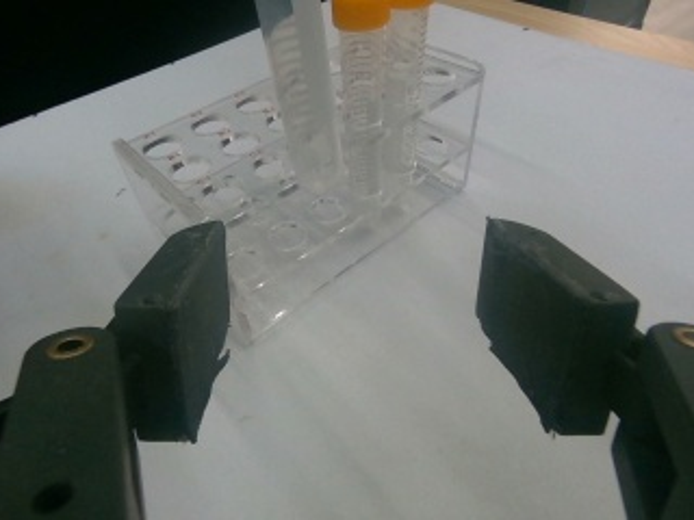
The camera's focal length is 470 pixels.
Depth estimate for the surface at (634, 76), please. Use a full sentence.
The surface at (634, 76) sits 35.2 cm from the camera.
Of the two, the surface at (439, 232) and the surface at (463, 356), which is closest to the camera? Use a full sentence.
The surface at (439, 232) and the surface at (463, 356) differ in depth, and the closer of them is the surface at (463, 356).
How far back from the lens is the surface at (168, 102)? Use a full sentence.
The surface at (168, 102) is at a depth of 36.9 cm.
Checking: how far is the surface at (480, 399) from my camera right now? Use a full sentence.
The surface at (480, 399) sits 18.8 cm from the camera.
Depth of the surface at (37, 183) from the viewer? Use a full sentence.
The surface at (37, 183) has a depth from the camera of 30.3 cm.
